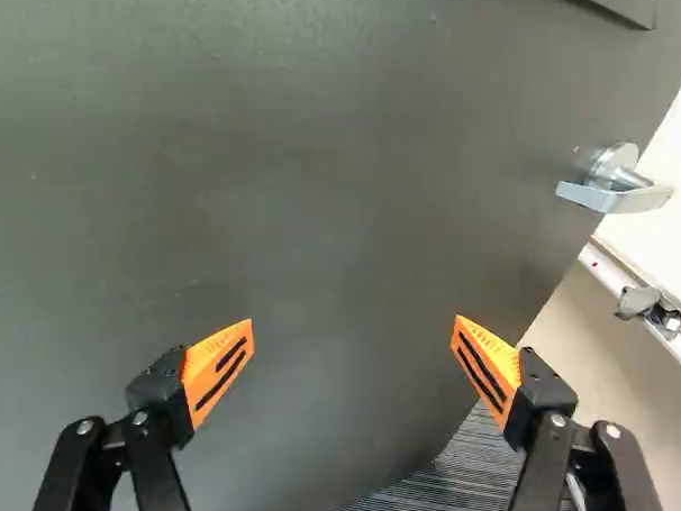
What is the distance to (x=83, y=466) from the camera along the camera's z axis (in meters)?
0.086

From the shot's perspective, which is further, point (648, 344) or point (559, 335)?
point (559, 335)

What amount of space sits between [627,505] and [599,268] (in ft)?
3.168

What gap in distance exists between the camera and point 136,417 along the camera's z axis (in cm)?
10.1

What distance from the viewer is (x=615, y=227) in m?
0.764

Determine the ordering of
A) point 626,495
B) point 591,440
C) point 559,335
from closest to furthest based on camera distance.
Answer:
point 626,495 < point 591,440 < point 559,335

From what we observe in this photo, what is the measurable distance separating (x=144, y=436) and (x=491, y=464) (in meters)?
1.203

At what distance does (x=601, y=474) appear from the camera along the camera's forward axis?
90 millimetres

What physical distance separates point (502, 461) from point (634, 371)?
519 mm

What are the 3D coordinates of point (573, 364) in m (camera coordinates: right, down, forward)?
(0.902, 0.421, 0.980)

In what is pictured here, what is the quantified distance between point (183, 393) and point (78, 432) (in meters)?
0.036

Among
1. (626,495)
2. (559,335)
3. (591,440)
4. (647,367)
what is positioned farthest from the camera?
(559,335)

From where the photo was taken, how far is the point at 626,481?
75mm

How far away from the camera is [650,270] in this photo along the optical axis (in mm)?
639

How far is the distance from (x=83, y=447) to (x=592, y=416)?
51.70 inches

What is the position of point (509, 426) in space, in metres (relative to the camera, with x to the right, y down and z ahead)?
(0.075, 0.076, 0.113)

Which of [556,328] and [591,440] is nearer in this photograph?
[591,440]

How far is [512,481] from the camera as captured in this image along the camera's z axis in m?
0.849

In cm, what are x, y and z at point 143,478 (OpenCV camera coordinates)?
(-6.4, 7.2, 8.3)

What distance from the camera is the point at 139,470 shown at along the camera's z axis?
8.6cm

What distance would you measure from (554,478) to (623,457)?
0.095ft

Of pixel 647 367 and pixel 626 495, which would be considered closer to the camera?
pixel 626 495

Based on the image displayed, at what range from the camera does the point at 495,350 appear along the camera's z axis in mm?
135
